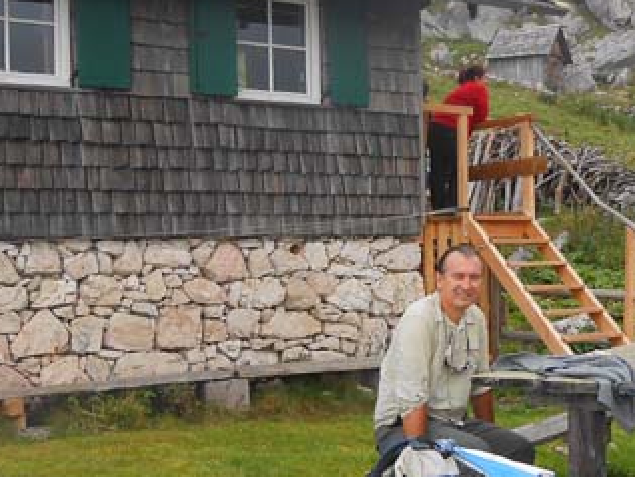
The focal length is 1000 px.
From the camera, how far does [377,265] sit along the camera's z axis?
10.3 metres

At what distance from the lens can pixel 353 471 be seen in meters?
6.65

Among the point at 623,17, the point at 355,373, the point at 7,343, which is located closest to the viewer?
the point at 7,343

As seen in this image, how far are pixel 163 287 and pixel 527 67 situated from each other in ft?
118

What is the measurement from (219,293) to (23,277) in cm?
177

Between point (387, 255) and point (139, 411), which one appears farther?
point (387, 255)

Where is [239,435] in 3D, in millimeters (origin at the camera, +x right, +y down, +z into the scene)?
(-631, 1612, 8257)

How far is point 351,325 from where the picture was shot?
33.2 ft

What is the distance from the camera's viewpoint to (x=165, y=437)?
8.12 metres

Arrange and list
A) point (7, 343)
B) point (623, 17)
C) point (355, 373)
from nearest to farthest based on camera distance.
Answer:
1. point (7, 343)
2. point (355, 373)
3. point (623, 17)

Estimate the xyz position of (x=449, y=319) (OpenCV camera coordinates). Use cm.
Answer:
(65, 40, 487)

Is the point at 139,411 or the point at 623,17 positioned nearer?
the point at 139,411

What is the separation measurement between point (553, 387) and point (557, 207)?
13.8 meters

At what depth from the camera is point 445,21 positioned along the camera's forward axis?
53.2 metres

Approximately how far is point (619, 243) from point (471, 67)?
6214 mm

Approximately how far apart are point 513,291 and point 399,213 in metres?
1.58

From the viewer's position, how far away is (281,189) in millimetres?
9730

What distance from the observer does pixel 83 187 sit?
8854 millimetres

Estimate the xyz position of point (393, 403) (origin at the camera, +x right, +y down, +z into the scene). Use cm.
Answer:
(36, 78, 472)

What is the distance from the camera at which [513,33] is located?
145ft

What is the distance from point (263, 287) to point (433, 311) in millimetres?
5038

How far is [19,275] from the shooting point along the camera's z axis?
28.2 feet

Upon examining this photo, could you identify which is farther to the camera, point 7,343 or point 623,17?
point 623,17
